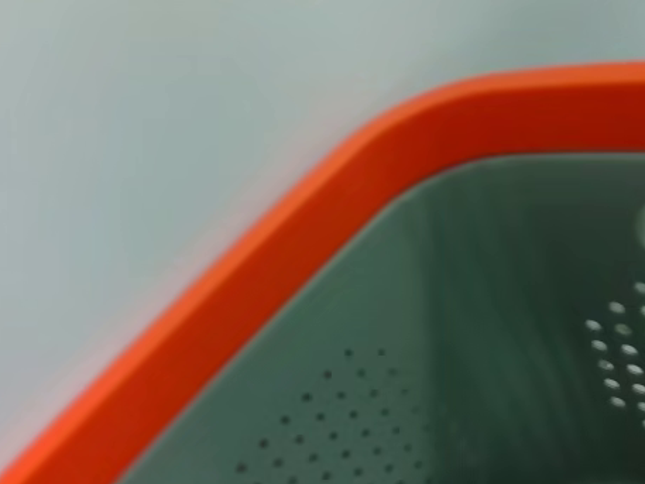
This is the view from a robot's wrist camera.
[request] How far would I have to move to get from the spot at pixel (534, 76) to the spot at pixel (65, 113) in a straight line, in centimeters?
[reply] 12.5
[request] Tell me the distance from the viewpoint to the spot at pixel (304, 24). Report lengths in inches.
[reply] 10.2
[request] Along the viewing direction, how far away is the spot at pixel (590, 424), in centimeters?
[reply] 32.6
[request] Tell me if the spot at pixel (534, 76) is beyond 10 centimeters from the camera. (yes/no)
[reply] yes
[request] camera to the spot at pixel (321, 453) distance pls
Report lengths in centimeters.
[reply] 28.3
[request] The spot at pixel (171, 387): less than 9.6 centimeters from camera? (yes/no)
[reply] no
